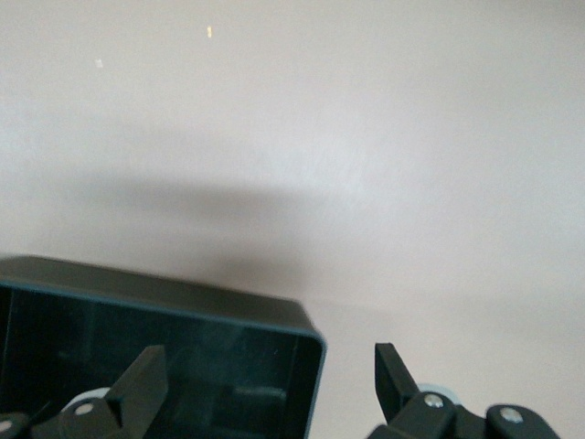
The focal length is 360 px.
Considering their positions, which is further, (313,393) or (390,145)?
(390,145)

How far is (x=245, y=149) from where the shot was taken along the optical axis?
0.364m

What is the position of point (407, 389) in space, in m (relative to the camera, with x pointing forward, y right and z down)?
(0.114, 0.036, 0.054)

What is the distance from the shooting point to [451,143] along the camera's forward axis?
373 mm

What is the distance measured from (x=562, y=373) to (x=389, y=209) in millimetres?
283

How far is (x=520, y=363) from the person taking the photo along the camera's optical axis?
0.401 meters

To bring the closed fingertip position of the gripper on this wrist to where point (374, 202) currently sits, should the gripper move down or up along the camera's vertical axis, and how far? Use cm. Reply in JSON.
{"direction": "up", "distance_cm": 7.9}

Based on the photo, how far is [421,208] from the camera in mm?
378

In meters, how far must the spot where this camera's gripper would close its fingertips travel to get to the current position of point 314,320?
0.230

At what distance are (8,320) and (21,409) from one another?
0.097 metres

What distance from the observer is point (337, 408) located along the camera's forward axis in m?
0.398

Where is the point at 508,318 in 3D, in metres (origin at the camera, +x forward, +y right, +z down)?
(0.395, 0.241, 0.110)

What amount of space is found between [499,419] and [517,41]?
40.6 centimetres

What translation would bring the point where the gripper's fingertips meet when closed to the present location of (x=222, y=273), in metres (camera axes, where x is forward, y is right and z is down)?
(0.214, -0.066, -0.004)

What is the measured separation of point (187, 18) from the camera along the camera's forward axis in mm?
352

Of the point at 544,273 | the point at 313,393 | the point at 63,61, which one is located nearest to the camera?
the point at 313,393

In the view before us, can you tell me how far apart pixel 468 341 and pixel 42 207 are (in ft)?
1.577

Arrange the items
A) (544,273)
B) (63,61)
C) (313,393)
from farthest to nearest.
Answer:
(544,273)
(63,61)
(313,393)

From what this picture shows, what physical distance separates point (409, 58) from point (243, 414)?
424 mm

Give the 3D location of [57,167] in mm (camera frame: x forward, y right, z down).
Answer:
(357, -242, -54)

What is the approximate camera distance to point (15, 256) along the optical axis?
1.194ft

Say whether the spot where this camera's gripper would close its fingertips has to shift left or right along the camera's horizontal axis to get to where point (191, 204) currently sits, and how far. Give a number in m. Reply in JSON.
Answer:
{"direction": "left", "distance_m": 0.096}

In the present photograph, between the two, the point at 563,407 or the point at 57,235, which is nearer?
the point at 57,235

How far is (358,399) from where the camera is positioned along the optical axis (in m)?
0.398

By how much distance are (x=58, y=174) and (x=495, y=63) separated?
46.8 cm

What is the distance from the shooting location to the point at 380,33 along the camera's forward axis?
1.184ft
